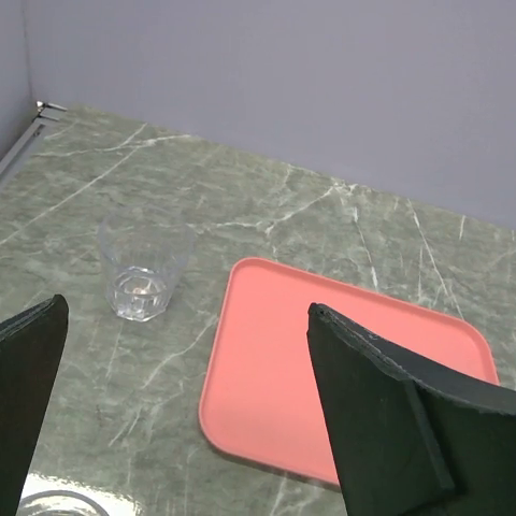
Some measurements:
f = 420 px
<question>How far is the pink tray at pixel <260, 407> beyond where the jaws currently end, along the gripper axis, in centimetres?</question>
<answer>6.1 centimetres.</answer>
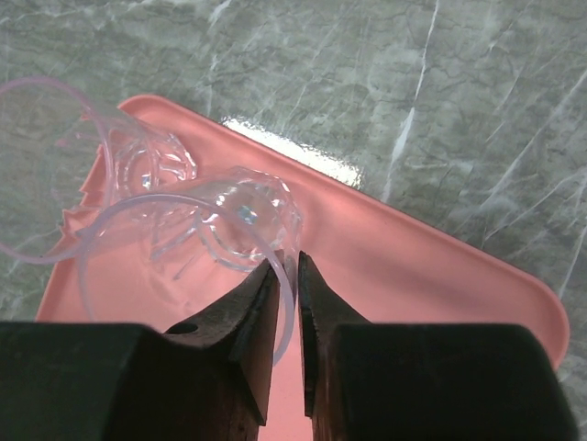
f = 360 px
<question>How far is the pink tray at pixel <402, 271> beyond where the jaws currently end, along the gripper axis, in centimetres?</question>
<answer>3.2 centimetres.</answer>
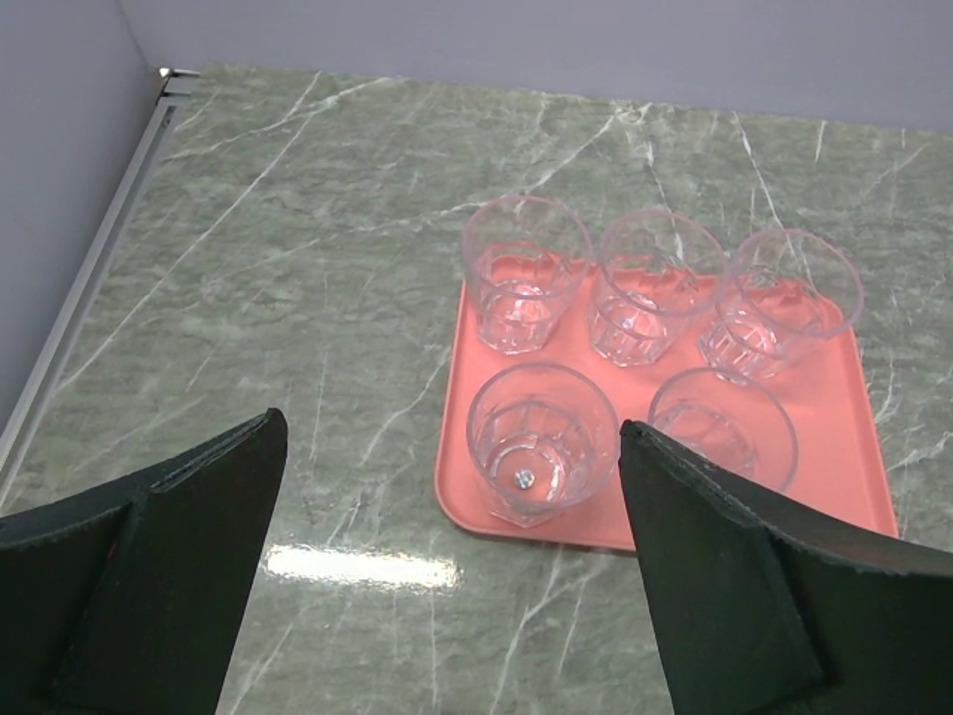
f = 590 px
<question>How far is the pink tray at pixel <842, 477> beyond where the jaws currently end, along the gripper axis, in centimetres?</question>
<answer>11.7 centimetres.</answer>
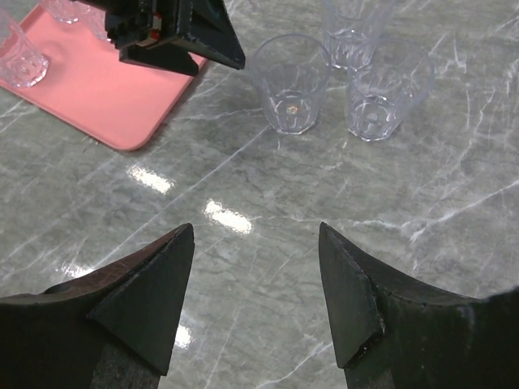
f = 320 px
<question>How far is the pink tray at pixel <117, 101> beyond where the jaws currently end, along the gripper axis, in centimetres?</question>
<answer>29.5 centimetres.</answer>
